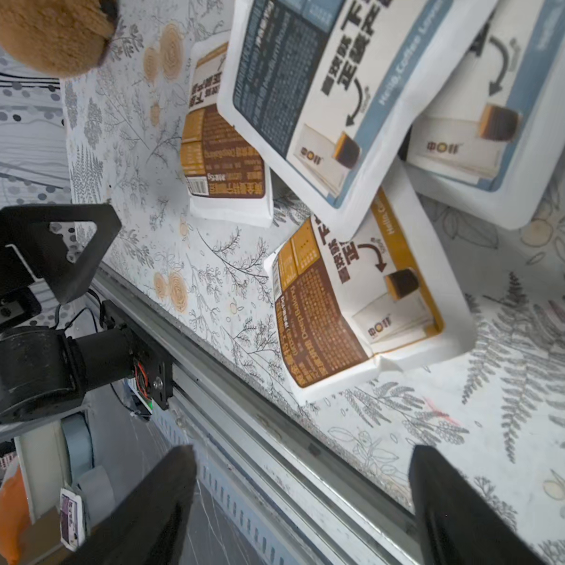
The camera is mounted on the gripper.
would sliding the white pouch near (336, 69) to the right take it further from the gripper?
A: No B: Yes
B

Gripper to the right of the brown plush bear?
A: Yes B: No
A

The brown plush bear is staying where it is; to get the white pouch there, must it go farther from the camera or closer to it?
A: closer B: farther
B

